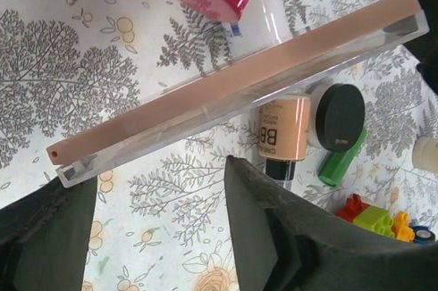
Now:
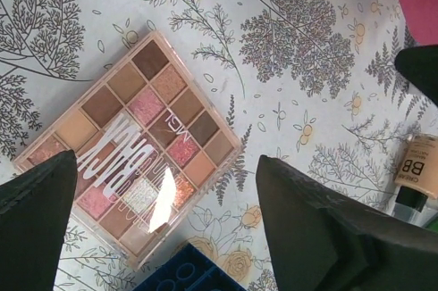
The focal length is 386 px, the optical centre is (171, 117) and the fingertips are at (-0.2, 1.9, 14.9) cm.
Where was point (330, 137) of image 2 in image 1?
[145, 162]
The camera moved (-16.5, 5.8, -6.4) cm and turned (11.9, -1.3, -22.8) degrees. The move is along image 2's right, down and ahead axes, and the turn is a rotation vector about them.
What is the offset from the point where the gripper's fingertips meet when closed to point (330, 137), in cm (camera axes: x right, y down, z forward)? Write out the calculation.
Match in image 1: (145, 162)
Lens distortion: small
With the camera's turn undone = (145, 162) rotated by (-11.9, 1.3, 22.8) degrees = (120, 231)
Parallax in x = 120 − 330 = -210 px
Pixels from centre = 120 − 171 = -51 px
Depth = (focal length × move right − pixels from centre × move ahead) / parallax = (386 × (-16.5) − (-51) × (-6.4)) / (-210) = (-6369 − 326.4) / (-210) = -6695.4 / (-210) = 31.9 cm
Right of the camera = (x − centre x) × depth / focal length = (330 − 171) × 31.9 / 386 = 13.1 cm
Down from the camera = (y − centre y) × depth / focal length = (137 − 117) × 31.9 / 386 = 1.7 cm
Offset = (right, down, depth) − fingertips = (13.1, 1.7, 31.9) − (-0.2, 1.9, 14.9) = (13.3, -0.2, 17.0) cm
Between the fingers? no
